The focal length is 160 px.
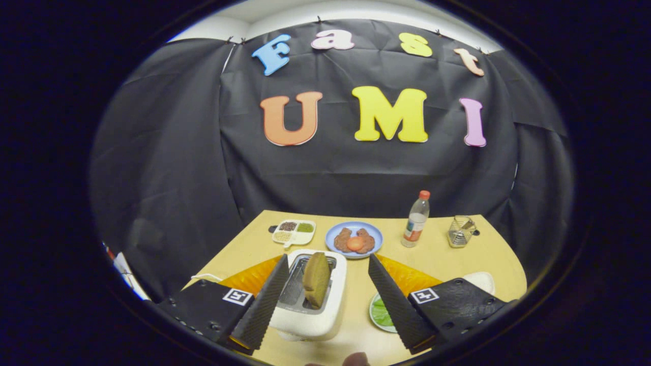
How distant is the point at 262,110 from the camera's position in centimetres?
72.9

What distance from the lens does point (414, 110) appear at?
0.63 m

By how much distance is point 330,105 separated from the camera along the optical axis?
70.0 cm

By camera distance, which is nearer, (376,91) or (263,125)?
(376,91)

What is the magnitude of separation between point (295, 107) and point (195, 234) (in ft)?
2.98

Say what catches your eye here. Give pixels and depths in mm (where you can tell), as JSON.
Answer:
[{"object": "pale wooden table", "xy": [457, 258], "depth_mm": 382}, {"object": "red cap", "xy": [424, 194], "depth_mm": 438}, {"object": "small wire basket", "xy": [461, 231]}, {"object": "small white round tray", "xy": [374, 317]}, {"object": "blue round plate", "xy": [335, 231], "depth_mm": 619}, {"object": "white two-slot toaster", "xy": [318, 315]}]

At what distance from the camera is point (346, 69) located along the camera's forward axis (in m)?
0.61

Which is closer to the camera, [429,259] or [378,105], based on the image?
[429,259]

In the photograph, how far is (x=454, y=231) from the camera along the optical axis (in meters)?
0.45

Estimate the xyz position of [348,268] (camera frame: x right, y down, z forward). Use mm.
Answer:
(56, 290, 443)

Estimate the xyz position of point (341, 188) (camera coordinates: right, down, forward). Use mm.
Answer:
(53, 16, 823)

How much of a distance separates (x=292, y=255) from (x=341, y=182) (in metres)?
0.55

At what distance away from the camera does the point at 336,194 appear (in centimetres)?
83.6

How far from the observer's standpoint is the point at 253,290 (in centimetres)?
7.5

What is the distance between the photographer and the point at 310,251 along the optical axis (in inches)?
12.86

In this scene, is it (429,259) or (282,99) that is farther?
(282,99)

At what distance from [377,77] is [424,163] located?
1.812 feet

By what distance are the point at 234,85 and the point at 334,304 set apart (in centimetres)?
110.9
